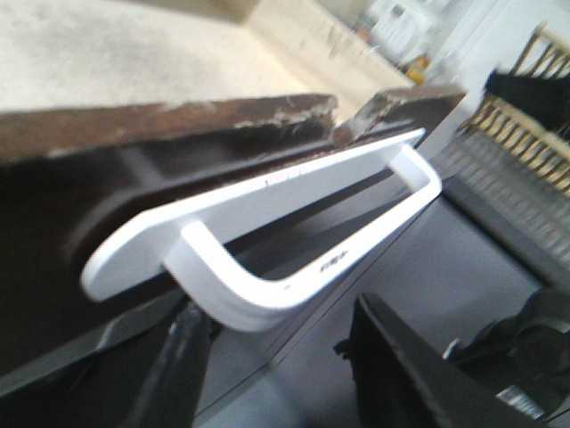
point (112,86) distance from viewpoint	21.8 cm.
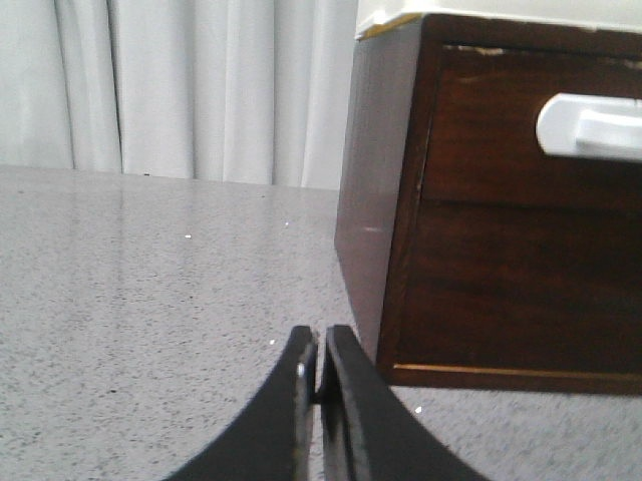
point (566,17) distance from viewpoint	25.8 cm.
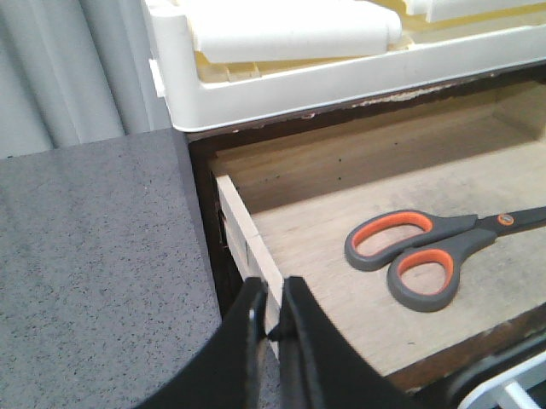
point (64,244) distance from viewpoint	52.4 cm.
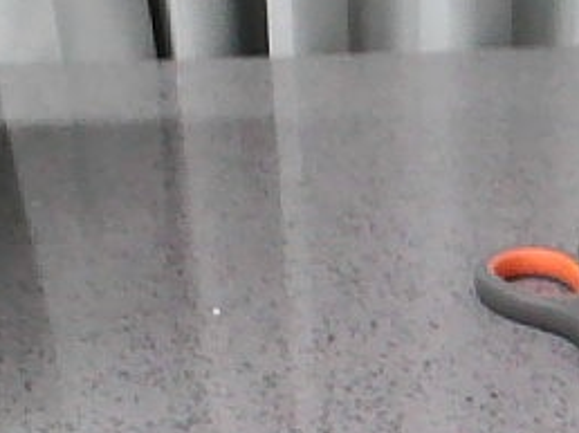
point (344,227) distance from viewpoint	45.3 cm.
